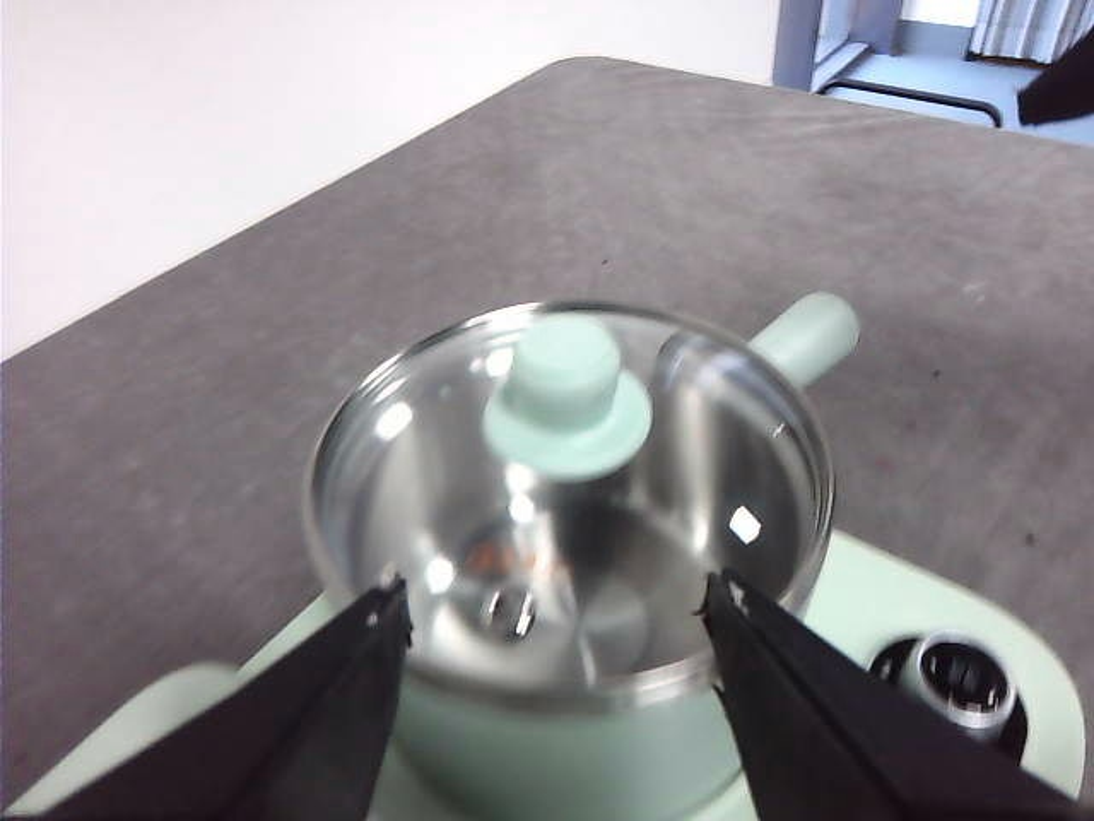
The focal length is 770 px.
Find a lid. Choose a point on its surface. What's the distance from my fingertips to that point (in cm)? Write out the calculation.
Where the fingertips would meet: at (566, 598), depth ≈ 12.3 cm
Lid: at (552, 466), depth ≈ 21.7 cm
Ahead = object depth − fingertip depth = 21.7 − 12.3 = 9.4 cm
Right of the fingertips ≈ -0.3 cm
Down from the fingertips ≈ -1.4 cm
Total distance = √(ahead² + right² + down²) = √(9.4² + (-0.3)² + (-1.4)²) = 9.5 cm
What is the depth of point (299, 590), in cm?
38.3
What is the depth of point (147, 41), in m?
0.54
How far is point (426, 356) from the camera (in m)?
0.27
